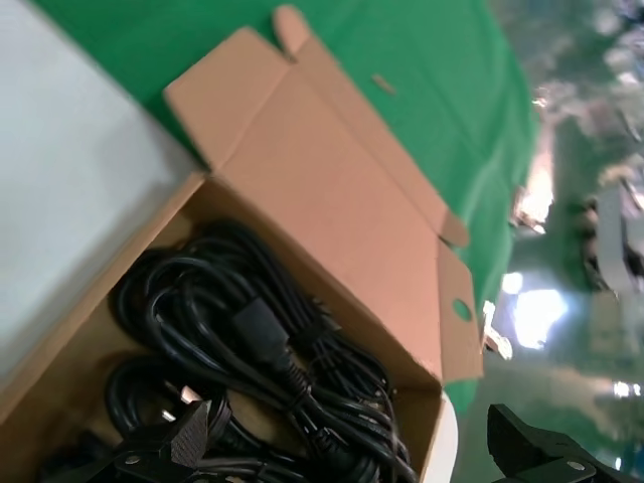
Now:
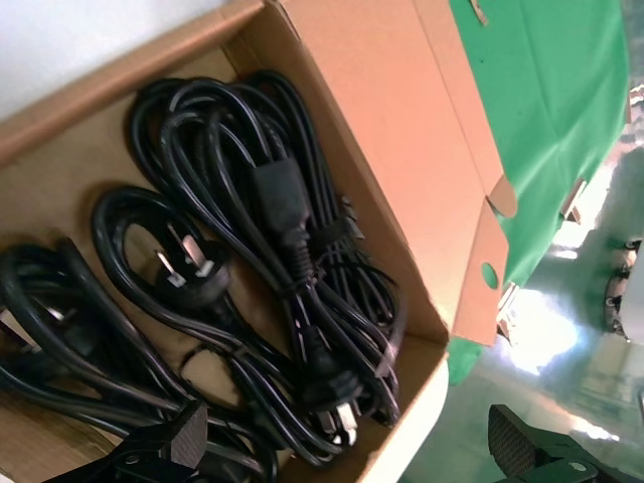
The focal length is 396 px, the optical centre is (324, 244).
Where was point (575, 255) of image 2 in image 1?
[543, 229]
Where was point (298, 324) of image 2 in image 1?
[307, 430]
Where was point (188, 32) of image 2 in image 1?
[149, 230]
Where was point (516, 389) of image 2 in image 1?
[530, 373]
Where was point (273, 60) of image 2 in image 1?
[222, 211]
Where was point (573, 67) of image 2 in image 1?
[479, 96]
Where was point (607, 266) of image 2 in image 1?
[575, 231]
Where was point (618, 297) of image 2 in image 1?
[593, 258]
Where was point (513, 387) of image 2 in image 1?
[527, 372]
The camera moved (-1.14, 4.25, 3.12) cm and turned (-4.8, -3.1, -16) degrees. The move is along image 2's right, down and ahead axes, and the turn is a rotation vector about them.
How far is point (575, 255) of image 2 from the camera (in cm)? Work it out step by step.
Same point in image 1: (543, 229)
Lens distortion: small
With the camera's turn undone = (543, 229) rotated by (4.8, 3.1, 16) degrees = (572, 261)
Shift in y = 261 - 255 = 6 px, too small to triangulate
Depth by eye ≈ 243.7 cm
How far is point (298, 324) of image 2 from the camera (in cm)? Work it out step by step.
Same point in image 1: (307, 430)
Lens distortion: small
With the camera's turn undone = (307, 430) rotated by (4.8, 3.1, 16) degrees = (284, 382)
Shift in y = 382 - 324 = 58 px
Pixels from centre = 382 - 244 = 138 px
Depth = (focal length × move down - pixels from centre × move ahead) / shift = (396 × 4.25 - 138 × 3.12) / 58 = (1683 - 430.56) / 58 = 1252.44 / 58 = 21.6 cm
